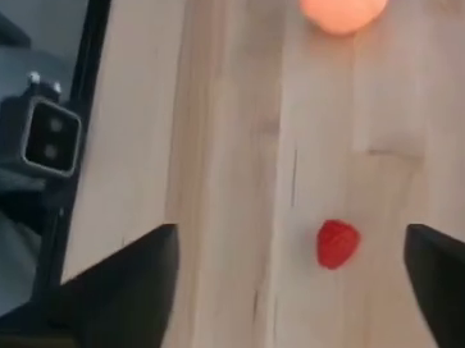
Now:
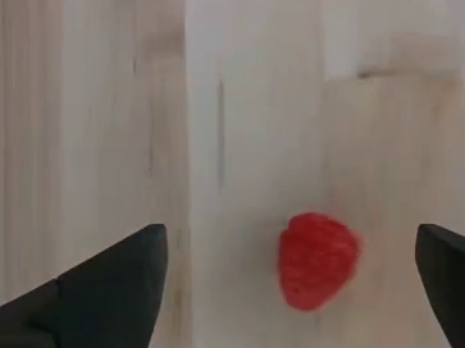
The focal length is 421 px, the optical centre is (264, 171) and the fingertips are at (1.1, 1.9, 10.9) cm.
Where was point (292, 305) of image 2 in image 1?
[322, 266]
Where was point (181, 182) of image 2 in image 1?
[271, 201]
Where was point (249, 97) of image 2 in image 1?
[310, 159]
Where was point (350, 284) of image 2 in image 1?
[353, 258]
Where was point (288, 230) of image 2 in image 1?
[323, 227]
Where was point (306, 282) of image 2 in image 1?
[330, 252]
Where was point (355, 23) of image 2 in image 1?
[370, 124]
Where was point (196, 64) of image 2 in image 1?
[284, 139]
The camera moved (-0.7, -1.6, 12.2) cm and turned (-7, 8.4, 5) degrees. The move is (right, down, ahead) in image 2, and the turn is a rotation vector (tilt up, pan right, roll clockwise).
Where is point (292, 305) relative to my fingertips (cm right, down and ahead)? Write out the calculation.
Match in image 1: (322, 266)
Lens distortion: small
With the camera's turn undone = (322, 266) rotated by (7, -8.4, -5) degrees = (265, 210)
Disparity in y = 210 - 305 = -95 px
Pixels from centre = 210 - 171 = 39 px
Depth = (focal length * move down - pixels from centre * move ahead) / disparity = (421 * (-1.6) - 39 * 12.2) / (-95) = (-673.6 - 475.8) / (-95) = -1149.4 / (-95) = 12.1 cm
Right of the camera = (x - centre x) * depth / focal length = (292 - 264) * 12.1 / 421 = 0.8 cm
Down from the camera = (y - centre y) * depth / focal length = (305 - 171) * 12.1 / 421 = 3.9 cm
From the fingertips = (right, down, depth) - fingertips = (0.8, 3.9, 12.1) - (1.1, 1.9, 10.9) = (-0.3, 2.0, 1.2) cm
If I closed now, would that point be between the fingertips? no
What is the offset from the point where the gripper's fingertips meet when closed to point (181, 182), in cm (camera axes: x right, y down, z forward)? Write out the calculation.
Match in image 1: (271, 201)
Lens distortion: small
With the camera's turn undone = (271, 201) rotated by (7, -8.4, -5) degrees = (209, 151)
Disparity in y = 151 - 182 = -31 px
Pixels from centre = 151 - 171 = -20 px
Depth = (focal length * move down - pixels from centre * move ahead) / disparity = (421 * (-1.6) - (-20) * 12.2) / (-31) = (-673.6 - (-244)) / (-31) = -429.6 / (-31) = 13.9 cm
Right of the camera = (x - centre x) * depth / focal length = (181 - 264) * 13.9 / 421 = -2.7 cm
Down from the camera = (y - centre y) * depth / focal length = (182 - 171) * 13.9 / 421 = 0.4 cm
From the fingertips = (right, down, depth) - fingertips = (-2.7, 0.4, 13.9) - (1.1, 1.9, 10.9) = (-3.8, -1.5, 3.0) cm
If I closed now, would that point be between the fingertips? no
